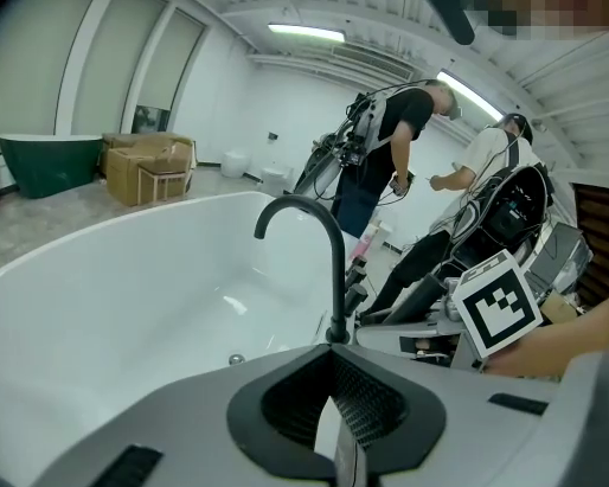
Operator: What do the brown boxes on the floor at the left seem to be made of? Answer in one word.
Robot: Cardboard
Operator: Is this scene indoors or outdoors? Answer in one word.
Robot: Indoors
Operator: I need to know: is the spot at pixel 327,142 nearer the camera than the spot at pixel 280,220 is?
Robot: no
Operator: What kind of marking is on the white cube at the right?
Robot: It has a black-and-white square marker pattern, like a blocky code.
